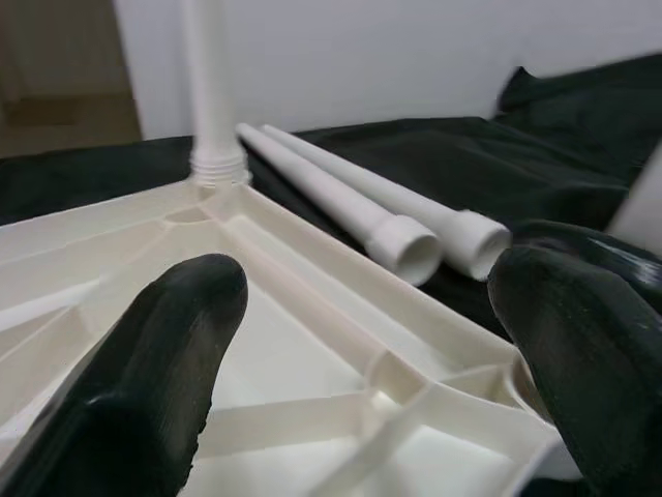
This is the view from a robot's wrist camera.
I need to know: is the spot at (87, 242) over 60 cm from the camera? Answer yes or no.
no
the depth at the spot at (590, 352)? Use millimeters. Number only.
69
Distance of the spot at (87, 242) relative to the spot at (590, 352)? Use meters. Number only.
0.304
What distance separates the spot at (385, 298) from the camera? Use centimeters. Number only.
26.2
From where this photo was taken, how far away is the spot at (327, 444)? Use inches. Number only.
7.7
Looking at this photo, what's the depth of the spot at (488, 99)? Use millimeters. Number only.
848
